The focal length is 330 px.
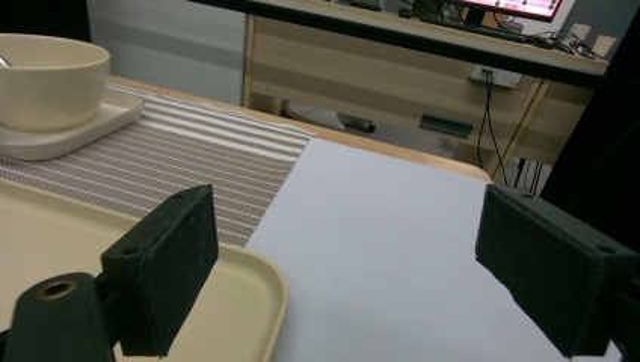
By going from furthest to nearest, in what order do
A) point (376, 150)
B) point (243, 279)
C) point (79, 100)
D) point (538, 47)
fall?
point (538, 47)
point (376, 150)
point (79, 100)
point (243, 279)

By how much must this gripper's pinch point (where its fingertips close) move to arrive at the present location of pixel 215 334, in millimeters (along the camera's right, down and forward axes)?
(-61, 71, 52)

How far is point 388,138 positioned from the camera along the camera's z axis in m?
2.021

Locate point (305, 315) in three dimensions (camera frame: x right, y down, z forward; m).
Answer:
(-0.008, 0.077, 0.186)

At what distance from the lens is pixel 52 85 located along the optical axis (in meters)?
0.267

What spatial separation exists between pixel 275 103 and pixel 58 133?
4.930 feet

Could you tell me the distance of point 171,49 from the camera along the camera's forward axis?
144.3cm

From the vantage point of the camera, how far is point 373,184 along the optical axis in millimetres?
332

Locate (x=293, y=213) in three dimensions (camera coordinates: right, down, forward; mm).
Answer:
(-21, 27, 268)

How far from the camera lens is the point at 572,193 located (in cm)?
105.9

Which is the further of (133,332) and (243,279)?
(243,279)

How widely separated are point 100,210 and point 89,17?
1.689 metres

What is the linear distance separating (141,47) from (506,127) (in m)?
1.614

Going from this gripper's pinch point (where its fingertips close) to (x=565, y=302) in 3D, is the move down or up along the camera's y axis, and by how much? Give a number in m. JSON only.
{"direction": "down", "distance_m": 0.019}

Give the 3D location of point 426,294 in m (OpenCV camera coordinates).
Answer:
(0.071, 0.076, 0.216)

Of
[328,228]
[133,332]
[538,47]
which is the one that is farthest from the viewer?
[538,47]

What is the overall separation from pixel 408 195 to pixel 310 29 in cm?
116.8

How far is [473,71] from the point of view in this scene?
4.061 ft

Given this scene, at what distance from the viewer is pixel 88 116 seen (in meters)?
0.319

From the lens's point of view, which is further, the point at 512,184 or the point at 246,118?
the point at 512,184

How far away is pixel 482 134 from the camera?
4.437 feet

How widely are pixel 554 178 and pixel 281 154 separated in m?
1.122

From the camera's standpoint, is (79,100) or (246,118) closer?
(79,100)

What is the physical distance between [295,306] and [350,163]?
0.664 ft

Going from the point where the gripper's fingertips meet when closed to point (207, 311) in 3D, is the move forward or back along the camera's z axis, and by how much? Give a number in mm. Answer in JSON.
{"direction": "forward", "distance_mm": 63}

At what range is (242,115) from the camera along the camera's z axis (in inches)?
17.00

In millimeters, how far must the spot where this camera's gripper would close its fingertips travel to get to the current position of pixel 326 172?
224
